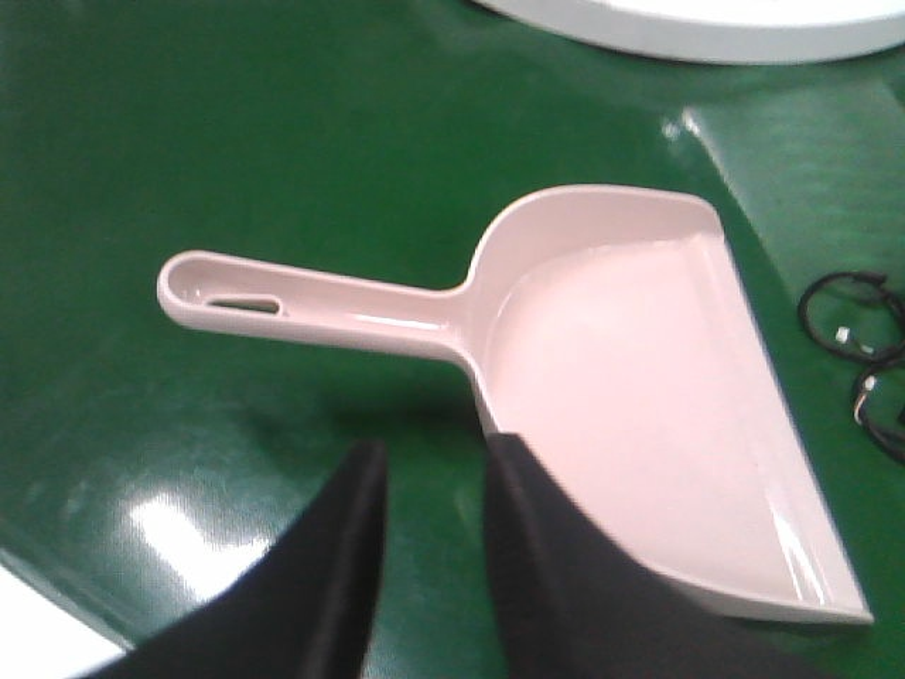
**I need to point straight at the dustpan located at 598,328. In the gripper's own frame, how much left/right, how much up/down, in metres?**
Right 0.093 m, down 0.075 m

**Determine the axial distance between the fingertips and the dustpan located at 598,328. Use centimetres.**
24.1 cm

